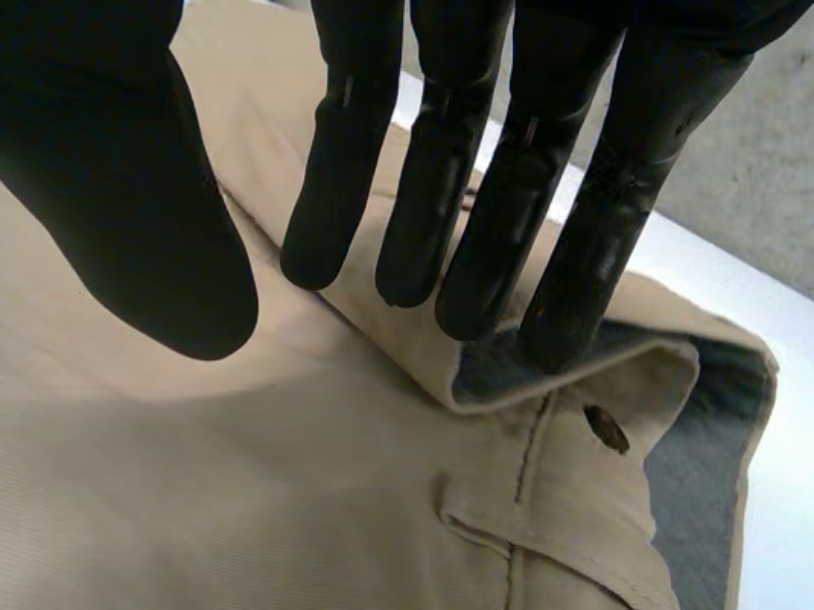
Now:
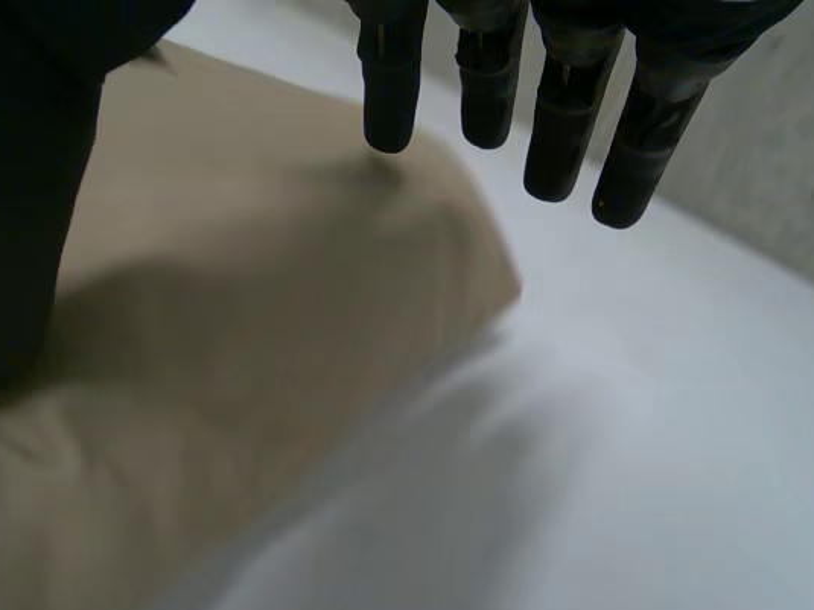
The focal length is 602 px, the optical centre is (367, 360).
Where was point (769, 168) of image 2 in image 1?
[792, 190]
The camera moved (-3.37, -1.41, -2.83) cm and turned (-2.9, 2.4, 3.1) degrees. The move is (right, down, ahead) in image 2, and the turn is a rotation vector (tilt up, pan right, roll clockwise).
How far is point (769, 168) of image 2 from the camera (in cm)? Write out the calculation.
In image 1: (792, 190)
Lens distortion: small
Without the rotation = (792, 190) rotated by (2.9, -2.4, -3.1) degrees = (751, 140)
Disparity in y = 140 - 168 = -28 px
Pixels from centre = 140 - 360 = -220 px
Depth = (focal length * move down - pixels from centre * move ahead) / disparity = (602 * (-1.41) - (-220) * (-2.83)) / (-28) = (-848.82 - 622.6) / (-28) = -1471.42 / (-28) = 52.6 cm
